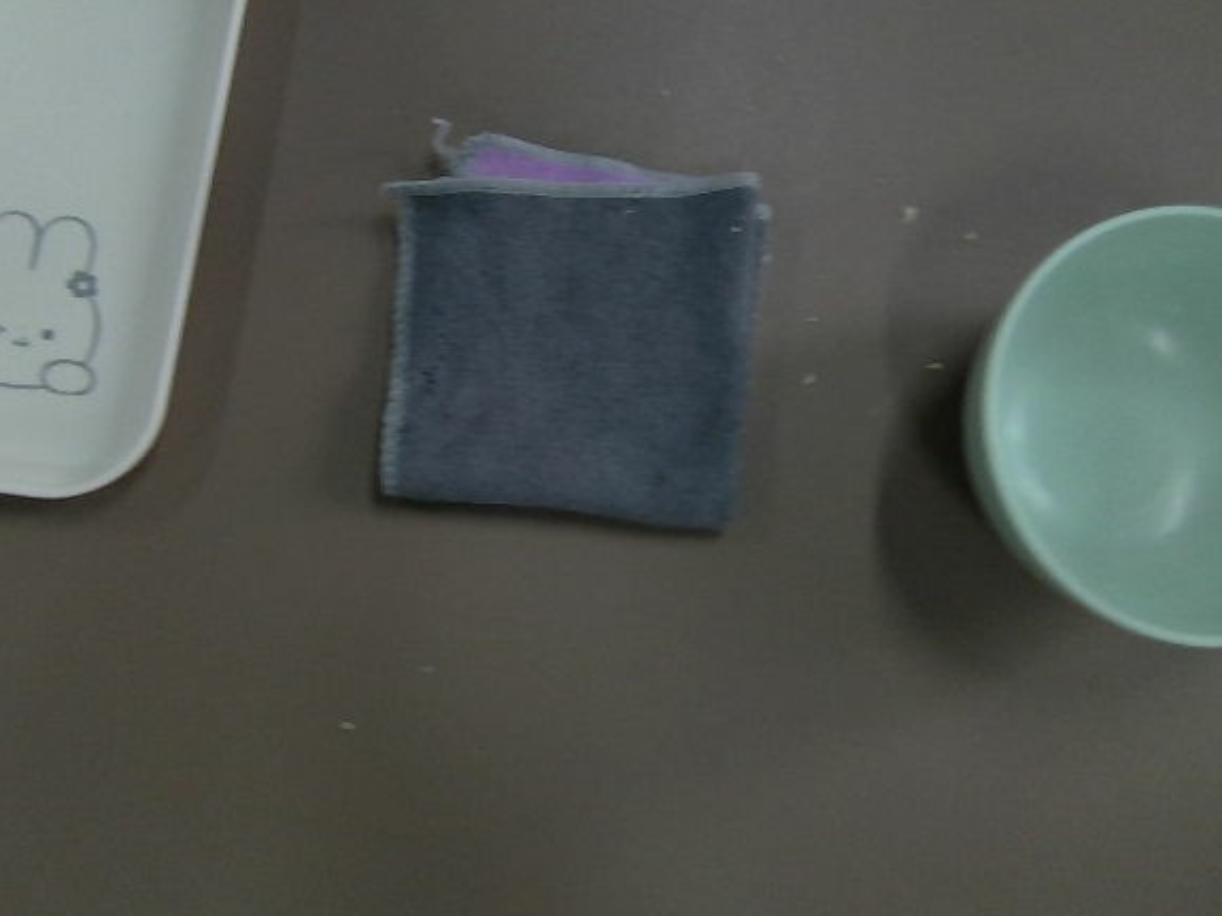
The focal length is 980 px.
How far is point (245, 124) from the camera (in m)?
0.360
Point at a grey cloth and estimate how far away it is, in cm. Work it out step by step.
Pixel: (576, 315)
Edge pixels: (396, 328), (748, 353)
Size in the image = sqrt((748 - 396)^2 + (353 - 328)^2) = 353 px
Real size: about 12.3 cm
Distance from the camera = focal length * real size / size in the image = 980 * 12.3 / 353 = 34.1 cm
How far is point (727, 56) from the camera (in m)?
0.369
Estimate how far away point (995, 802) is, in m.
0.336
